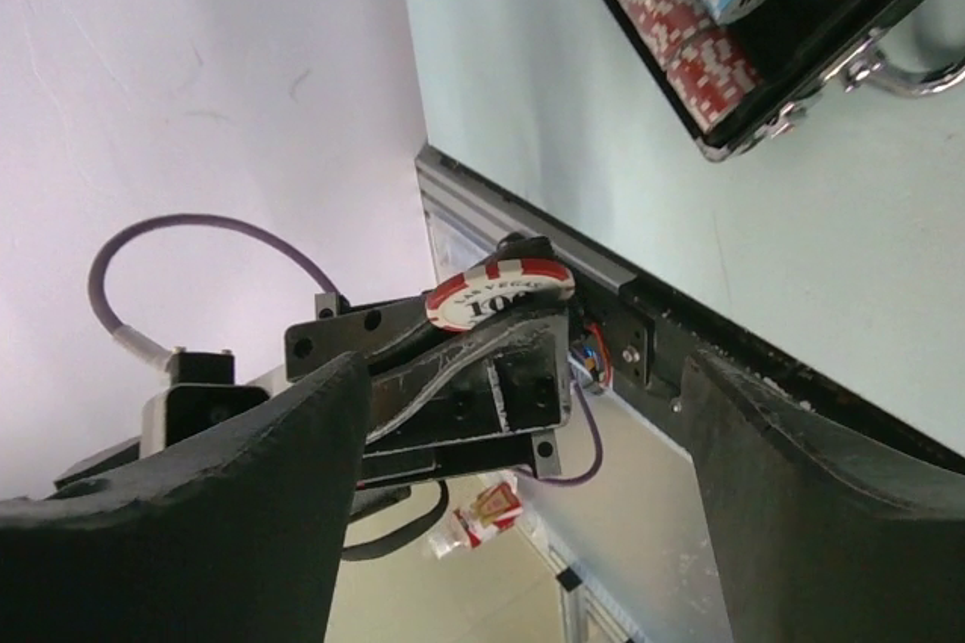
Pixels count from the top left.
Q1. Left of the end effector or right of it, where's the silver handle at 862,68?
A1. For the silver handle at 862,68, it's right.

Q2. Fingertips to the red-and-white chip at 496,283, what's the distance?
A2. 3.1 cm, roughly.

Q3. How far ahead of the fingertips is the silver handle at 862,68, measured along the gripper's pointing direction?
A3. Something like 15.8 cm.

